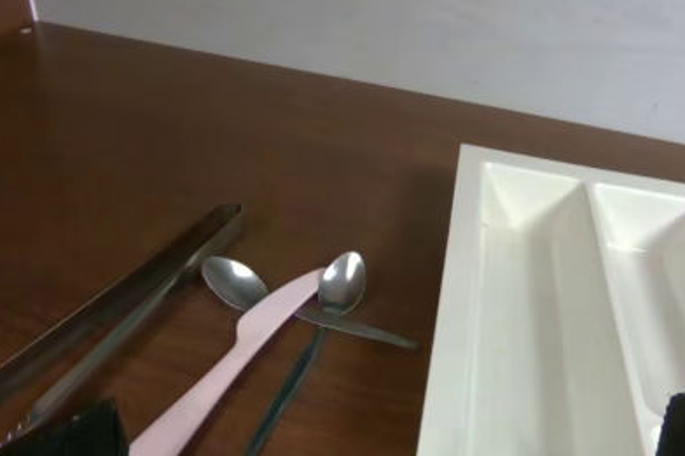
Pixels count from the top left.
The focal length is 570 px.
Q: Which way would a fan aimed from the spoon at x=343, y=278 at the pink knife at x=156, y=446 push the air, left or right as seen by the camera?
1) right
2) left
A: 2) left
Q: In the horizontal range covered by the spoon at x=343, y=278 and the pink knife at x=156, y=446, is the pink knife at x=156, y=446 at the right or left end?
1) right
2) left
A: 2) left
Q: In a y-up frame laid over the photo, is the y component of the offset vector from the pink knife at x=156, y=446 toward the spoon at x=343, y=278 negative or positive?
1) negative
2) positive
A: 2) positive
